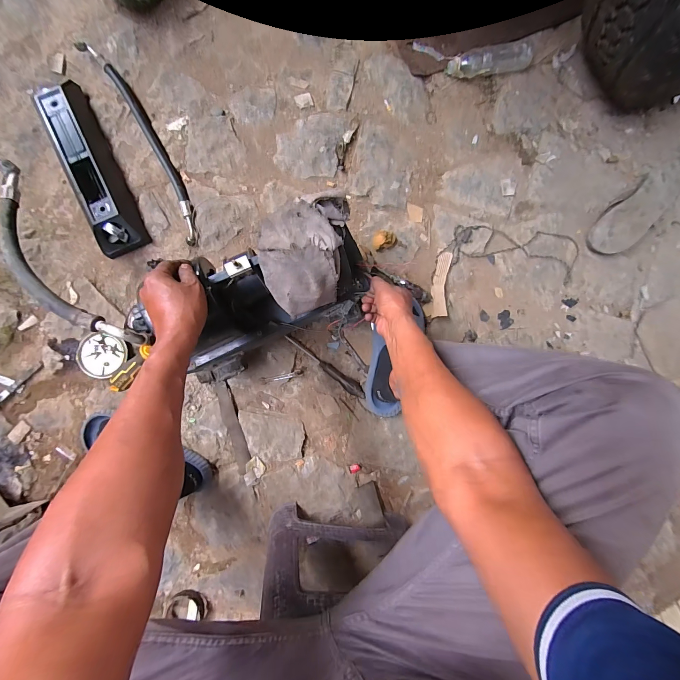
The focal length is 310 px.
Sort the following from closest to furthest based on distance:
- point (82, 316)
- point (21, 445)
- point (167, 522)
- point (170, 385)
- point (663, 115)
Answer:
point (167, 522), point (170, 385), point (82, 316), point (21, 445), point (663, 115)

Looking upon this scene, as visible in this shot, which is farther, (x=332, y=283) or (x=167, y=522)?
(x=332, y=283)

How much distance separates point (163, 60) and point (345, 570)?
49.76 inches

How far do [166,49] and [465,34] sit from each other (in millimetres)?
702

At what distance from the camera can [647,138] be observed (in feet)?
2.547

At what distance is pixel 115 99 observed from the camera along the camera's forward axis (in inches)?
28.47

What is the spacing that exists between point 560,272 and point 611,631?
0.789 m

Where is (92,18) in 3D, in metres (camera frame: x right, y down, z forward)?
(-0.576, -0.747, 0.722)

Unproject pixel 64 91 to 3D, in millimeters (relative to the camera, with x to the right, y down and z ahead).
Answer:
(-585, -527, 660)

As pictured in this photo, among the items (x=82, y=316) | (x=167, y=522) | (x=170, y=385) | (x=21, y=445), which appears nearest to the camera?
(x=167, y=522)

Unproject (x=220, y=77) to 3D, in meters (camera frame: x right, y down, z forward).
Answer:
(-0.284, -0.622, 0.736)

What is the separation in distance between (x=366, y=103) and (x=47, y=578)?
0.947 meters

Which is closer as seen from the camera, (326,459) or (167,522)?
(167,522)

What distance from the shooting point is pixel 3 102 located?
704mm

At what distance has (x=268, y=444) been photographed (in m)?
0.724

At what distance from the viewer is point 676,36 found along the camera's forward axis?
47.7 cm

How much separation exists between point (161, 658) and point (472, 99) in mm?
1141

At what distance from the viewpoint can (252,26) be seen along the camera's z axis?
0.745 metres

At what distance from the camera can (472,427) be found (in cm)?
32.4

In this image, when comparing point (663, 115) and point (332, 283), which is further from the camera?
point (663, 115)

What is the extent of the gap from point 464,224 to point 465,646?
2.484 ft

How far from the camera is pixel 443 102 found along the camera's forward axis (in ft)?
2.519

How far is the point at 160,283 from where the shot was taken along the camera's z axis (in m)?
0.381
